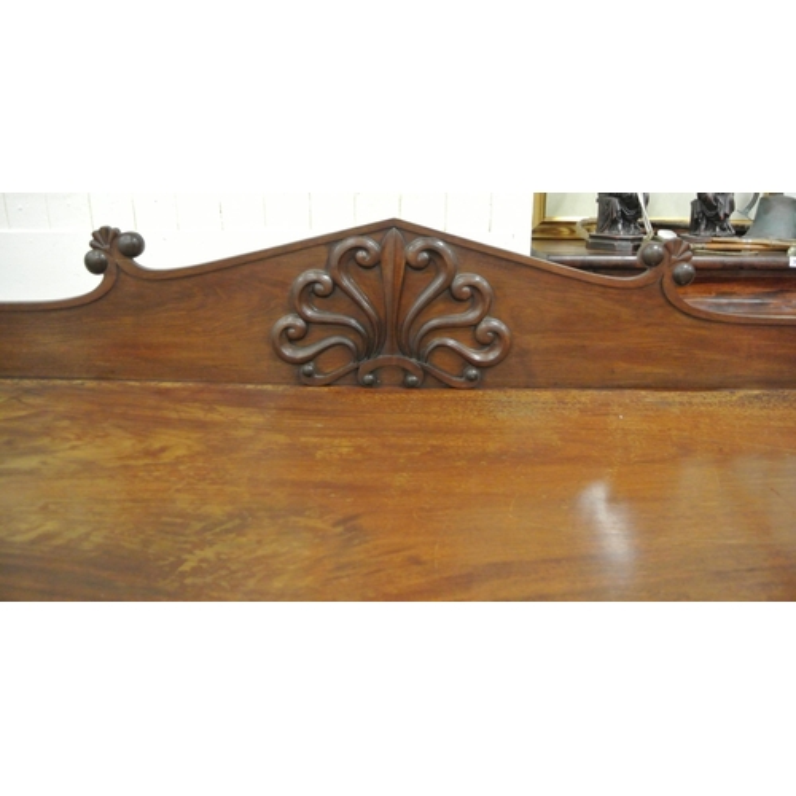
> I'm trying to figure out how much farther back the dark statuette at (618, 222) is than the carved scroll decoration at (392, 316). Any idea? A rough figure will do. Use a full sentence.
From the camera, the dark statuette at (618, 222) is more distant than the carved scroll decoration at (392, 316) by 0.7 meters.
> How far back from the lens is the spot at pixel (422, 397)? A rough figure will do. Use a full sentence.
From the lens, the spot at pixel (422, 397) is about 1.7 meters away.
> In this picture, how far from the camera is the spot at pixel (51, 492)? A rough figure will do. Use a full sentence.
The estimated depth of the spot at pixel (51, 492) from the camera is 1.8 meters.
